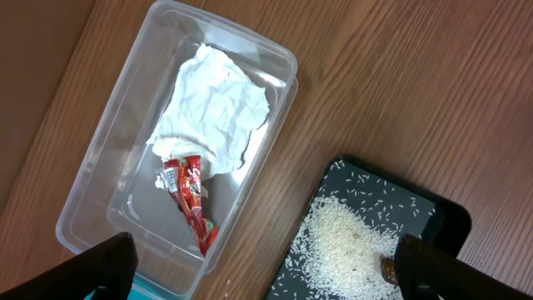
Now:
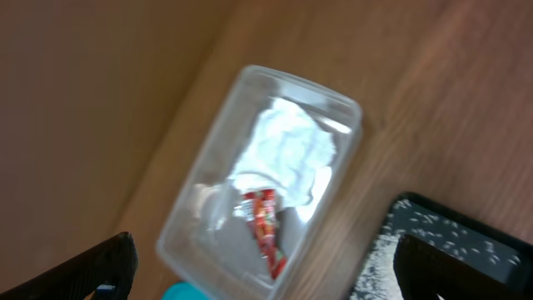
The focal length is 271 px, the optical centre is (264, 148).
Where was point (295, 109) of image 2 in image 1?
[222, 59]
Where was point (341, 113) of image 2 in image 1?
[274, 65]
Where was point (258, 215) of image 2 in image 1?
[183, 185]
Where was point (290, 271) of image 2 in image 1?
[222, 240]
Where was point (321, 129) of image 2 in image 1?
[252, 84]
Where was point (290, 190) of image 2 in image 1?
[219, 154]
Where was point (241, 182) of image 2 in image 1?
[162, 147]
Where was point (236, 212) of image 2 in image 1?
[158, 182]
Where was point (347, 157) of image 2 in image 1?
[282, 115]
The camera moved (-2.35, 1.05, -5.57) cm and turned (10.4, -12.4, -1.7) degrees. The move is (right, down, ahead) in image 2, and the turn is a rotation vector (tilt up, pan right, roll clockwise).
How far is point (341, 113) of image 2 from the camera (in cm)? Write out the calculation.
Same point in image 1: (274, 65)
Lens distortion: small
With the camera's turn undone = (274, 65) rotated by (-10.4, 12.4, 1.7) degrees = (335, 116)
Shift in x = 335 - 341 = -6 px, too small to triangulate
Estimated depth ~ 42.9 cm
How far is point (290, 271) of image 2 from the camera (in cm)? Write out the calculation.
Same point in image 1: (222, 240)
Lens distortion: small
With the camera's turn undone = (222, 240) rotated by (-10.4, 12.4, 1.7) degrees = (276, 297)
Shift in y = 297 - 271 = 26 px
Pixels from centre = 297 - 148 = 149 px
Depth = (focal length * move down - pixels from centre * move ahead) / shift = (271 * 1.05 - 149 * (-5.57)) / 26 = (284.55 - (-829.93)) / 26 = 1114.48 / 26 = 42.9 cm
